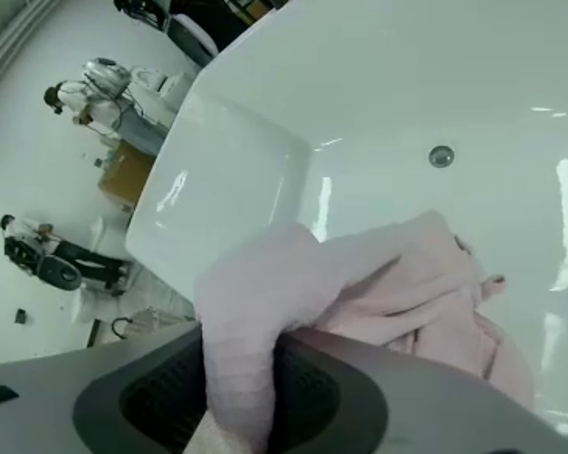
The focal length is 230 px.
Please report the distance between the lens and the spot at (70, 42).
about 5.8 ft
Estimate the distance from the camera to the spot at (217, 11).
about 3.6 ft
If you measured from the camera, how much farther would the spot at (44, 260) be than the spot at (363, 187)?
about 2.6 ft
What is the distance between the camera and the spot at (66, 226)?
about 7.0 ft
